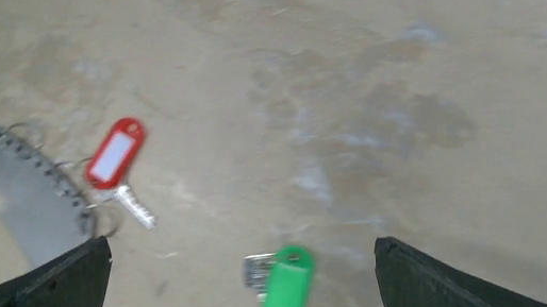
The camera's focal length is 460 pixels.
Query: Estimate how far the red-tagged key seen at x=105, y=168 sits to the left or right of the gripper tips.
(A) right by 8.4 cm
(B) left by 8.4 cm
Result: (B) left by 8.4 cm
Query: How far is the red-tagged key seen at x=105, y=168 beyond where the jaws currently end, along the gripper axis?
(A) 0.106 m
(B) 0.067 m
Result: (A) 0.106 m
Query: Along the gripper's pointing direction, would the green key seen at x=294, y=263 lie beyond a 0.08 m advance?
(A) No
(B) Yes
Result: (A) No
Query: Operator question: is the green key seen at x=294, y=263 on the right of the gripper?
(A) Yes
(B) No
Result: (A) Yes
